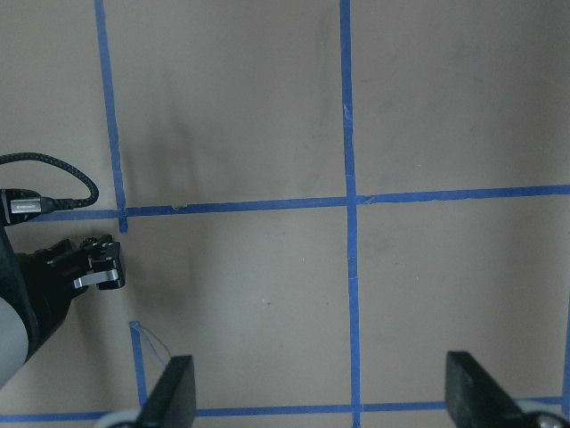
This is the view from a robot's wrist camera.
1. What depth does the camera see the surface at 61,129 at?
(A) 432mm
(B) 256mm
A
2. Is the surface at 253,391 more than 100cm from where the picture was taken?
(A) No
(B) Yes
A
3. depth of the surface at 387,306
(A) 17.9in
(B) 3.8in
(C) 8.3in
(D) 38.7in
A
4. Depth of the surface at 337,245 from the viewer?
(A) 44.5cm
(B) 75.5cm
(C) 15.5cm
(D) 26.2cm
A
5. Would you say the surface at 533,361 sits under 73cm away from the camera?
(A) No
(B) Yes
B
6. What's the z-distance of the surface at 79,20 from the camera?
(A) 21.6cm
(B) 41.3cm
B
